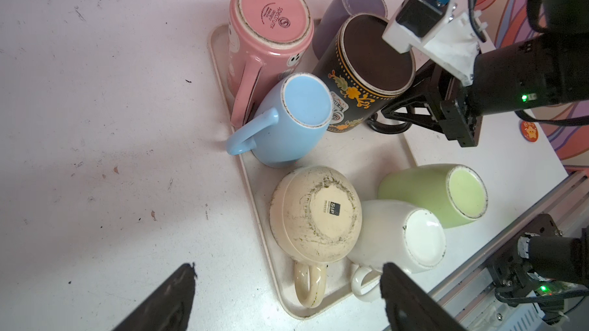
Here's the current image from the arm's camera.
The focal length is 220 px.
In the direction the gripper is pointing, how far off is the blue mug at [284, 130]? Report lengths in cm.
Something like 13.8 centimeters.

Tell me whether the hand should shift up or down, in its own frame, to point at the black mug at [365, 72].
In the tool frame, the vertical direction toward the black mug at [365, 72] is up.

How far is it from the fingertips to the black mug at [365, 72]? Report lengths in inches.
8.4 inches.

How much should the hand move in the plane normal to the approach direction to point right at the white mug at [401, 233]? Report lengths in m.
Go 0.111 meters to the right and 0.069 meters down.

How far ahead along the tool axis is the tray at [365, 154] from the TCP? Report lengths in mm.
It's 243 millimeters.

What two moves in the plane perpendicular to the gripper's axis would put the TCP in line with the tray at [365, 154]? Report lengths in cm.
The in-plane displacement from the gripper axis to the tray at [365, 154] amounts to 12.5 centimeters to the right and 6.7 centimeters down.

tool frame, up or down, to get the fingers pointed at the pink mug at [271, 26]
For pointing at the pink mug at [271, 26], the required vertical shift in the gripper frame is up.

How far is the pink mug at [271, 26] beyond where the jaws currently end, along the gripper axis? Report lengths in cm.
18.0 centimeters along the approach axis.

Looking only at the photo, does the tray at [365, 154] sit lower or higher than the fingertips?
The tray at [365, 154] is higher in the photo.

